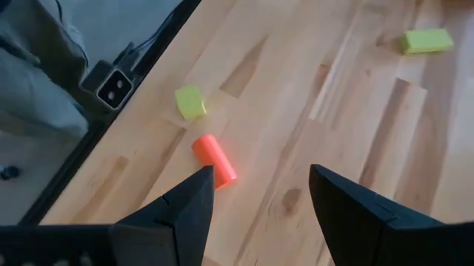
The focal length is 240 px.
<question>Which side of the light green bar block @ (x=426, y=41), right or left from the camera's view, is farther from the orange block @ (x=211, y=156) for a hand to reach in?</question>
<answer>right</answer>
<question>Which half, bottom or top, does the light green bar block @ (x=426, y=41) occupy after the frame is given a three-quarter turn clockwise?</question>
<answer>top</answer>
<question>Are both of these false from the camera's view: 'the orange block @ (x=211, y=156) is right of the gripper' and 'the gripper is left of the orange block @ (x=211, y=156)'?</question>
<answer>yes</answer>
